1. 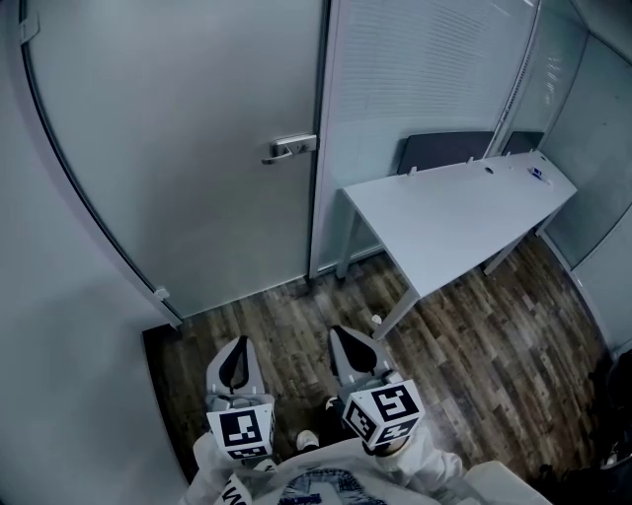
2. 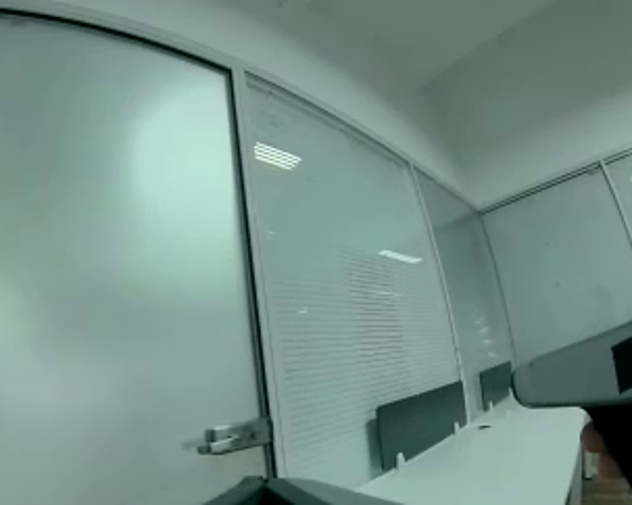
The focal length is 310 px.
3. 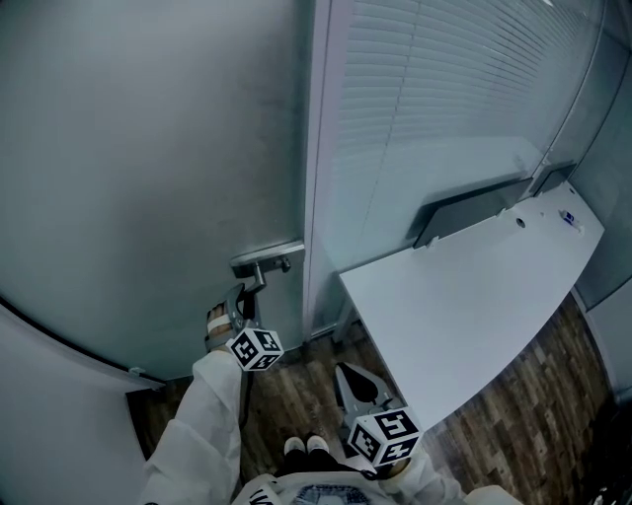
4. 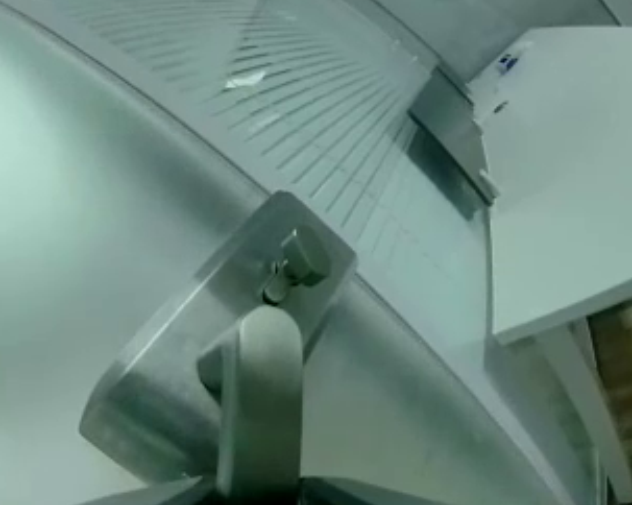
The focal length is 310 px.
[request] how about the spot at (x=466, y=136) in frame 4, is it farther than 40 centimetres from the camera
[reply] Yep
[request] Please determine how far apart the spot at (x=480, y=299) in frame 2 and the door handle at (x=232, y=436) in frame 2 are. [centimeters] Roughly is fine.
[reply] Going straight from the spot at (x=480, y=299) in frame 2 to the door handle at (x=232, y=436) in frame 2 covers 207 centimetres.
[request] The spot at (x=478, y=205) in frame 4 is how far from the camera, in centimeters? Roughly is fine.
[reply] The camera sees the spot at (x=478, y=205) in frame 4 at a depth of 69 centimetres.
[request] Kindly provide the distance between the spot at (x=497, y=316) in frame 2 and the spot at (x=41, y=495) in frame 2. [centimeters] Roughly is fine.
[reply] The vector from the spot at (x=497, y=316) in frame 2 to the spot at (x=41, y=495) in frame 2 has a length of 284 centimetres.
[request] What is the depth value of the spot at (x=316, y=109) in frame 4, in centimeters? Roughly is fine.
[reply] From the look of it, the spot at (x=316, y=109) in frame 4 is 46 centimetres from the camera.
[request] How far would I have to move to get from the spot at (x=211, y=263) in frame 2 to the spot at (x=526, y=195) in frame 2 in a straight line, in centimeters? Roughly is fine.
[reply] distance from the spot at (x=211, y=263) in frame 2 to the spot at (x=526, y=195) in frame 2 is roughly 300 centimetres
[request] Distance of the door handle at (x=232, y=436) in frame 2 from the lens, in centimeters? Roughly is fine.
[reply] Seen from the camera, the door handle at (x=232, y=436) in frame 2 lies at a depth of 64 centimetres.
